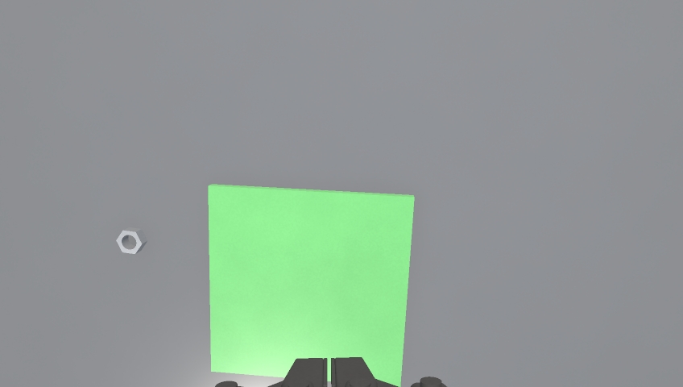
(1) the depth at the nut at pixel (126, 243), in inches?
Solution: 7.4 in
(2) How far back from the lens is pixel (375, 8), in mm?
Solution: 165 mm
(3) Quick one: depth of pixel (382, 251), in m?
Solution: 0.178 m
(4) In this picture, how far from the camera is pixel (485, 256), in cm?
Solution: 18.0 cm
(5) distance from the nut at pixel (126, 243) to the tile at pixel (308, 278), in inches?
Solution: 3.1 in
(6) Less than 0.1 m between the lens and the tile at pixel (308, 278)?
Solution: No
